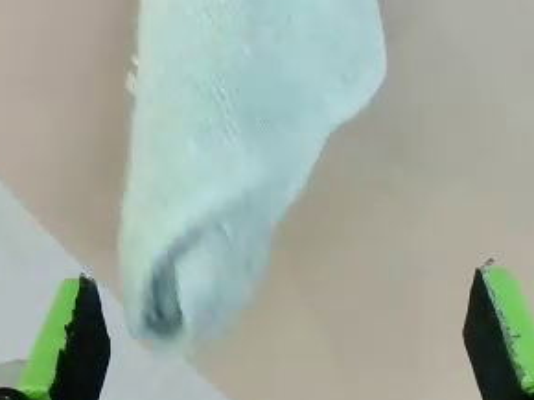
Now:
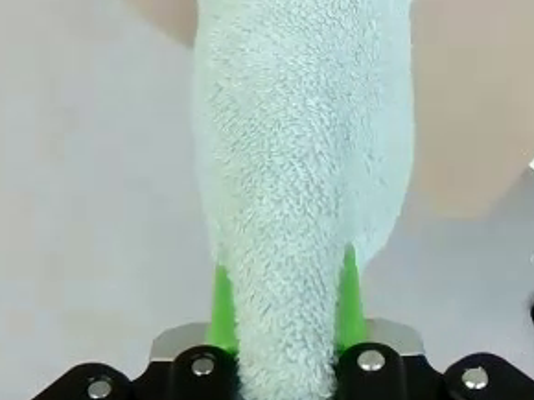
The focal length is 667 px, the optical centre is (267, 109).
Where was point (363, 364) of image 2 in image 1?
on the gripper
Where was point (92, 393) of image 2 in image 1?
on the gripper
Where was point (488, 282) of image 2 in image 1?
out of view
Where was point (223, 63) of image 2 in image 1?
moved
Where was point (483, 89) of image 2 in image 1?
out of view
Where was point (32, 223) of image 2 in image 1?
out of view
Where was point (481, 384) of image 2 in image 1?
on the gripper
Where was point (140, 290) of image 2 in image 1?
out of view
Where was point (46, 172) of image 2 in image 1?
out of view
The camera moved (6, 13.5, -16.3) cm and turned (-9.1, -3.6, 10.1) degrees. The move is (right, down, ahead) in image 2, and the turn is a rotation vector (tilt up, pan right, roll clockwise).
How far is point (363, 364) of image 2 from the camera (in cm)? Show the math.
Same point in image 1: it moves with the camera, so can't triangulate
Depth ≈ 11.0 cm
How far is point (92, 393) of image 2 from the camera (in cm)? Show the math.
Same point in image 1: it moves with the camera, so can't triangulate
Depth ≈ 10.3 cm
